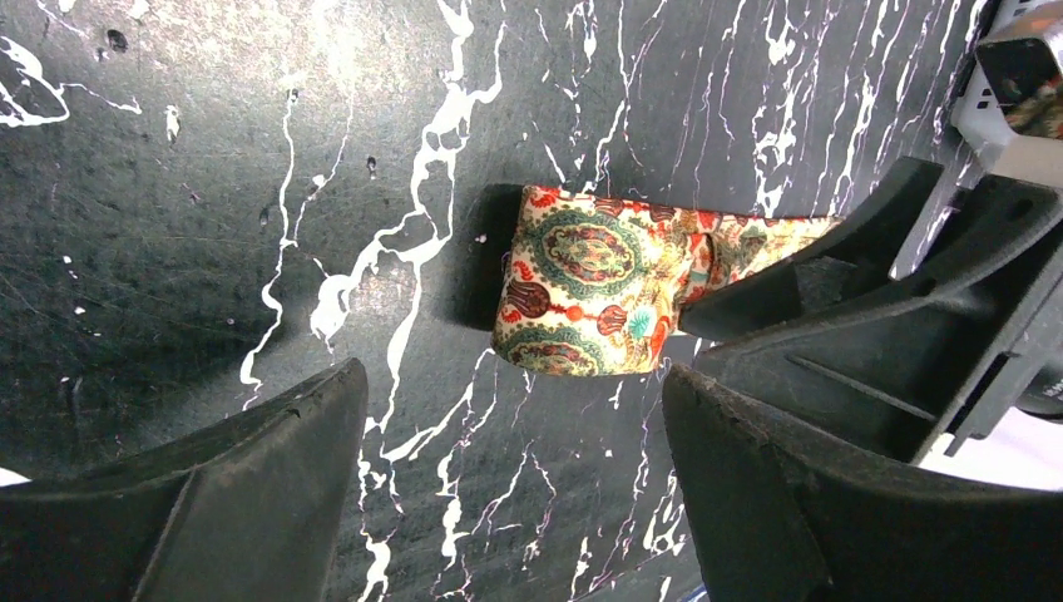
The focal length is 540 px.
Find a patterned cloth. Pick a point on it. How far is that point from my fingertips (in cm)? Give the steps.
Where the fingertips would meet: at (512, 371), depth ≈ 14.9 cm
Patterned cloth: at (618, 260), depth ≈ 18.9 cm
Ahead = object depth - fingertip depth = 18.9 - 14.9 = 4.0 cm
Right of the fingertips ≈ 3.6 cm
Down from the fingertips ≈ -3.4 cm
Straight-line distance = sqrt(ahead^2 + right^2 + down^2) = sqrt(4.0^2 + 3.6^2 + (-3.4)^2) = 6.4 cm
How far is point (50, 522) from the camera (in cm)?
4.9
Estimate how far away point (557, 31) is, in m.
0.188
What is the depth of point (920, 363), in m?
0.184
